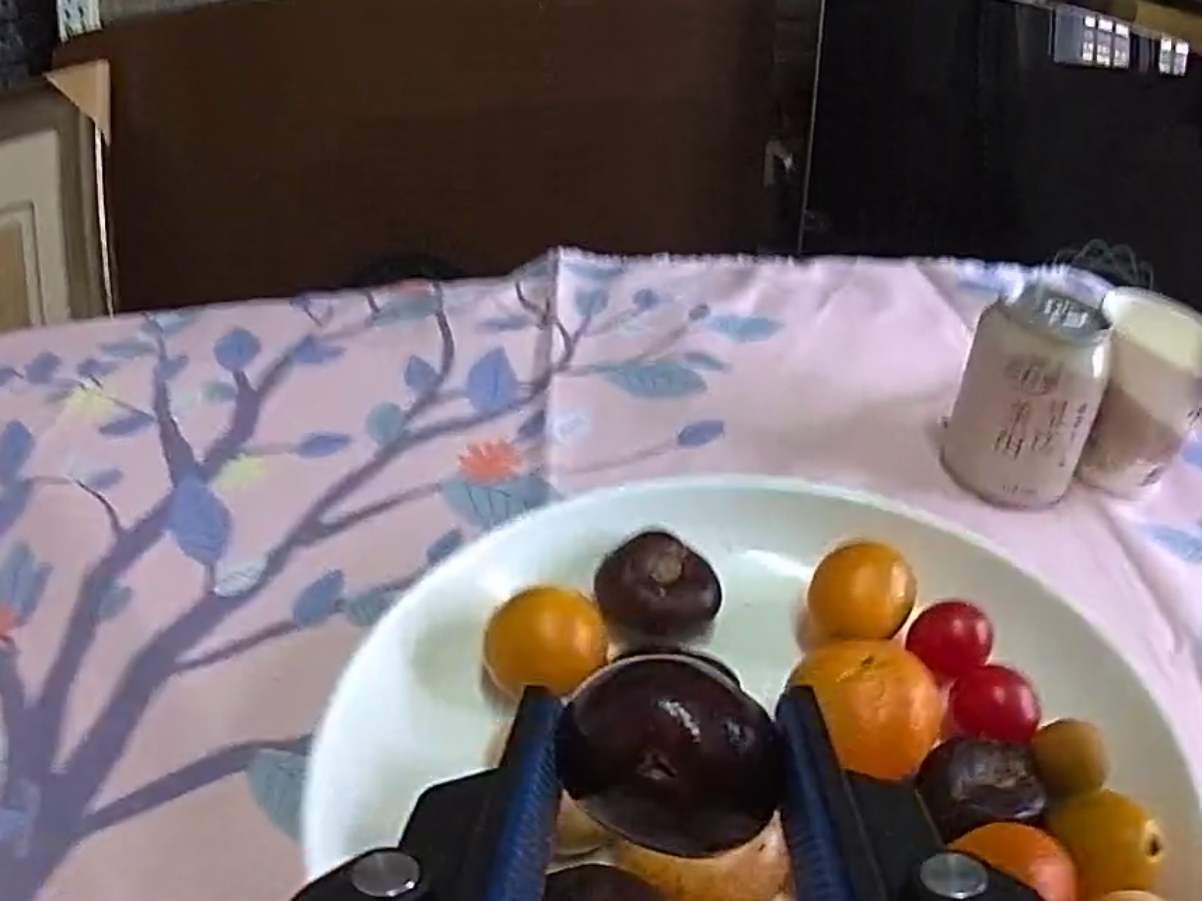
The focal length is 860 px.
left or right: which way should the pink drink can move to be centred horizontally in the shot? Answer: left
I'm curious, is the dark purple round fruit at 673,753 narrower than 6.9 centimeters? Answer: yes
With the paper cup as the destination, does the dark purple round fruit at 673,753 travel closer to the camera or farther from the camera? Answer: farther
